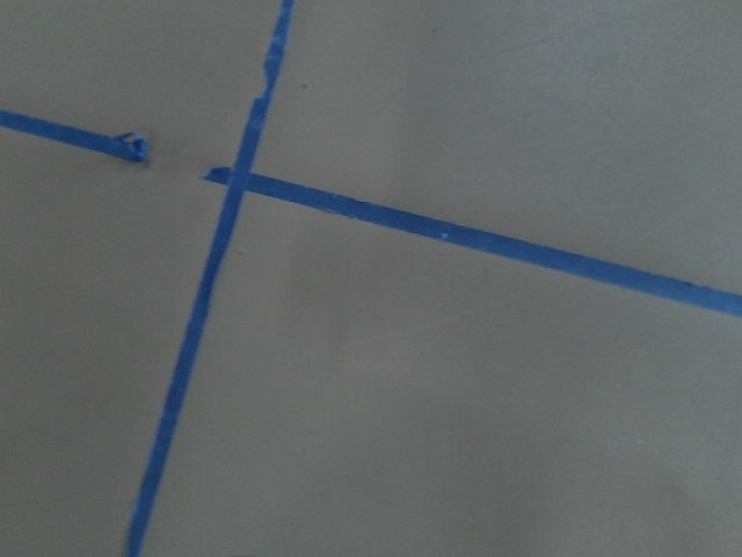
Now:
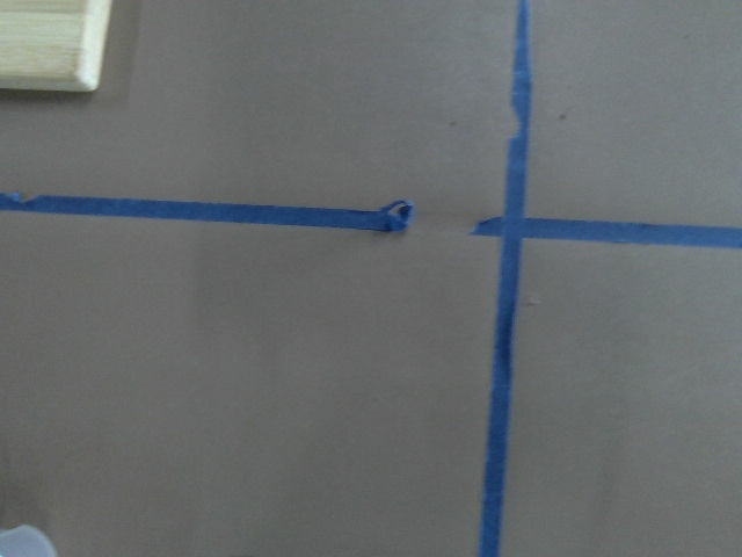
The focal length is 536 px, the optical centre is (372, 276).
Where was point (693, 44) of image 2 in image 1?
[439, 37]
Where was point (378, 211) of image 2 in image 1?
[127, 144]
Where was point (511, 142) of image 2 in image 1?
[255, 101]
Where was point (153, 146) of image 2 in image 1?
out of view
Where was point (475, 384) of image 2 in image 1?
[176, 314]
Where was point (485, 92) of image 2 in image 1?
[243, 50]
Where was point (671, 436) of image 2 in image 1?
[331, 393]
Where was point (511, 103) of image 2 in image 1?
[263, 65]
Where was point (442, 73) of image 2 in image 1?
[210, 26]
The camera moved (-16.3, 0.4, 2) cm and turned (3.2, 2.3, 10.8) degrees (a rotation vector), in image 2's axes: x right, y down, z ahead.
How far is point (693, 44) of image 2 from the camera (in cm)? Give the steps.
In image 1: (439, 37)
Lens distortion: small
With the camera's turn undone = (439, 37) rotated by (-3.2, -2.3, -10.8) degrees = (374, 66)
Shift in x = 374 - 693 = -319 px
Pixels from centre = 374 - 372 = 2 px
Depth = (focal length · move right - pixels from centre · move ahead) / shift = (536 · (-16.3) - 2 · 2) / (-319) = (-8736.8 - 4) / (-319) = -8740.8 / (-319) = 27.4 cm
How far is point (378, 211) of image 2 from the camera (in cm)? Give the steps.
In image 1: (127, 144)
Lens distortion: small
With the camera's turn undone = (127, 144) rotated by (-3.2, -2.3, -10.8) degrees = (85, 223)
Shift in x = 85 - 378 = -293 px
Pixels from centre = 85 - 372 = -287 px
Depth = (focal length · move right - pixels from centre · move ahead) / shift = (536 · (-16.3) - (-287) · 2) / (-293) = (-8736.8 - (-574)) / (-293) = -8162.8 / (-293) = 27.9 cm
